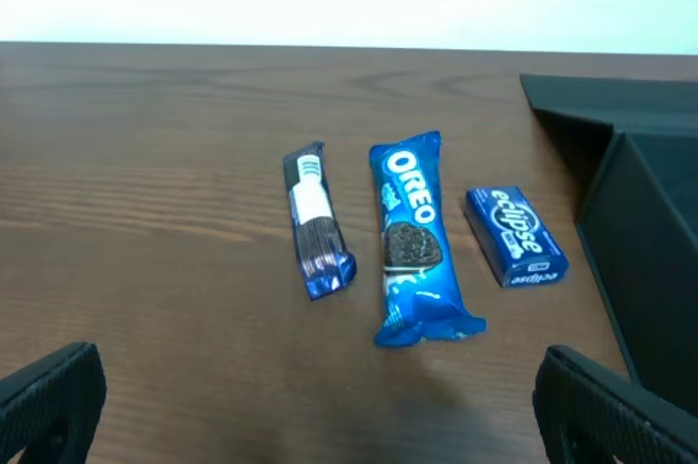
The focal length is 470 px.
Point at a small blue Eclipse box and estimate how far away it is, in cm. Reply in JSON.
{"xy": [523, 253], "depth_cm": 28.8}
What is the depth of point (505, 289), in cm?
29.7
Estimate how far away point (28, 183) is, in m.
0.397
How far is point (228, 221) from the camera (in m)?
0.353
